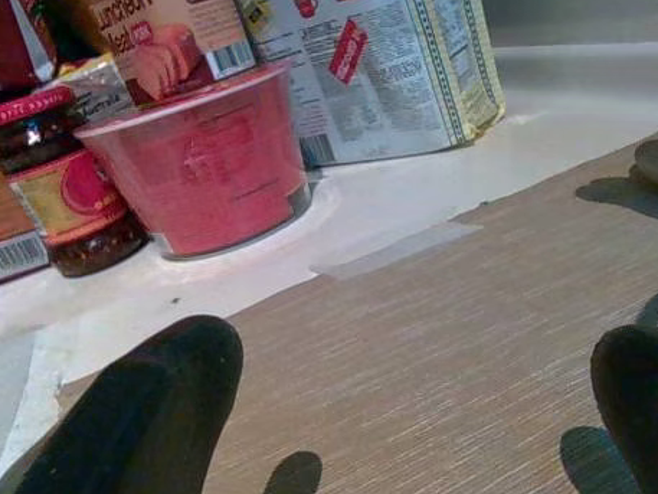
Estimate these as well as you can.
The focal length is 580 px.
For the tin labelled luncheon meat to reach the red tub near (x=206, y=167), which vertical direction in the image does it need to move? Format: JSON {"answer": "down"}
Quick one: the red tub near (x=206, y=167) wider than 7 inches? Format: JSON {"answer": false}
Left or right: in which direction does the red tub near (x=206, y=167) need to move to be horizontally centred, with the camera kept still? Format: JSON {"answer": "right"}
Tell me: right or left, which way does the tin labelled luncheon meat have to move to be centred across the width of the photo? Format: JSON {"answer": "right"}
